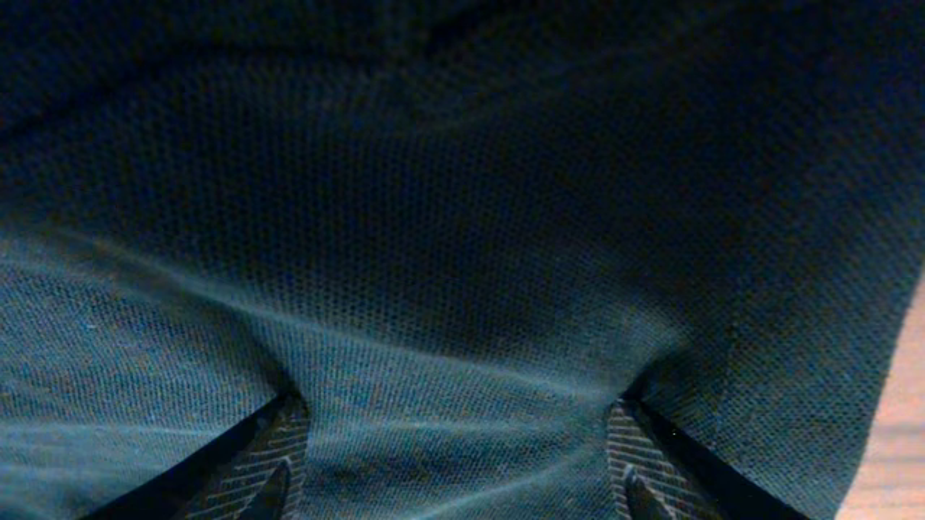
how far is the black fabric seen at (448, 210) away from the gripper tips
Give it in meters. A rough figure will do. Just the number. 0.05
